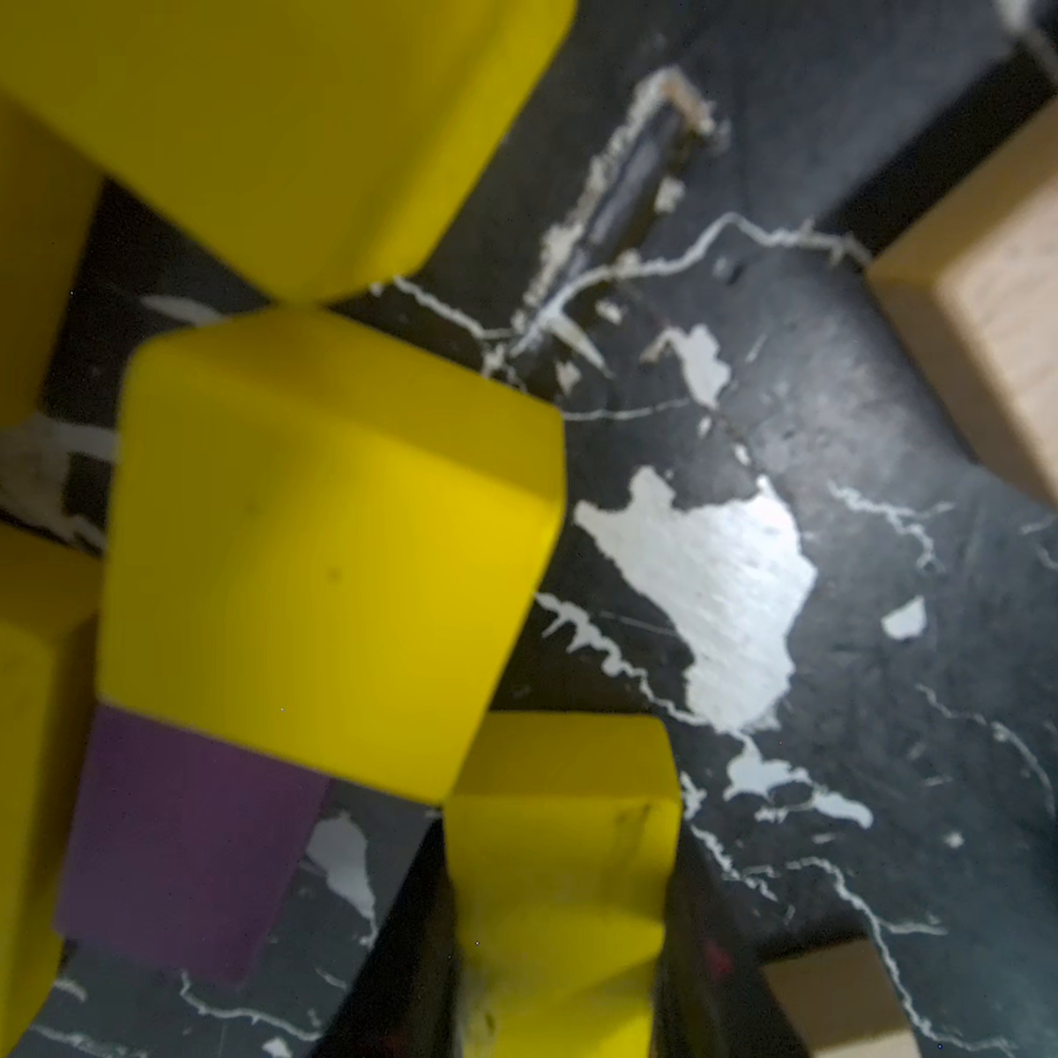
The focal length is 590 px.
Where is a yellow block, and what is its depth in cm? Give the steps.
Pixel: (559, 880)
Opposite edges: (451, 885), (666, 885)
Size in pixels = 666 - 451 = 215 px
True size ≈ 2.8 cm
Depth = focal length · true size / size in pixels = 590 · 2.8 / 215 = 7.7 cm
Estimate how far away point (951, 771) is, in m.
0.090
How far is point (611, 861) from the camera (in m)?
0.074
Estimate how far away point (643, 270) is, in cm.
6.3
